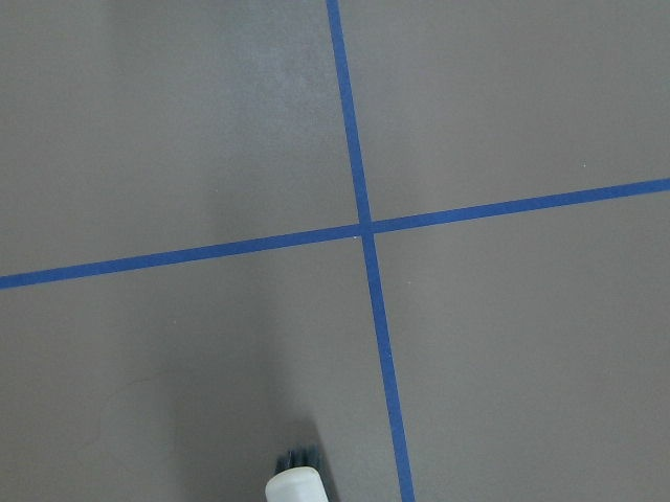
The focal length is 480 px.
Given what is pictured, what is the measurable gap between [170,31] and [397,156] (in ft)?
0.70

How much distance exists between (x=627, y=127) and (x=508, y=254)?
0.15 metres

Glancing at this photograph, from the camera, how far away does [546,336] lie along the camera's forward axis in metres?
0.38

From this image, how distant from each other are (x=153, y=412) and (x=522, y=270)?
308mm

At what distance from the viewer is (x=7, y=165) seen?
384 mm

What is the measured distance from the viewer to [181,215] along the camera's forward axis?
1.259 feet

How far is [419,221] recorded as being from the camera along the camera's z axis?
1.266ft

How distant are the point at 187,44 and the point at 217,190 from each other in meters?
0.12

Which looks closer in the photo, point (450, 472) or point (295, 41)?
point (450, 472)

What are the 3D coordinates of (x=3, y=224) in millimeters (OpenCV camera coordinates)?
(-262, -20, 380)

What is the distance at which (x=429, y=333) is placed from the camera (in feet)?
1.24

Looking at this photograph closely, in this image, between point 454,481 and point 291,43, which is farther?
point 291,43

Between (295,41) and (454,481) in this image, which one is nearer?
(454,481)

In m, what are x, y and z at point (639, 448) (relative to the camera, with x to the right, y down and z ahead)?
(0.233, 0.153, 0.371)

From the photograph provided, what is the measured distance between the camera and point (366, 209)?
386mm

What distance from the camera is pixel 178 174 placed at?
0.39 meters

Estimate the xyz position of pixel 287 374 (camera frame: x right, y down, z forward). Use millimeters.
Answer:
(-38, 97, 374)

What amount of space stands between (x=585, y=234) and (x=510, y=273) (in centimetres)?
6.9

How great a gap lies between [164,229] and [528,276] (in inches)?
11.40

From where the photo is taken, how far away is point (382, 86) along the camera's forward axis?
396 millimetres

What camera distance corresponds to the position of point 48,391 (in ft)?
1.21
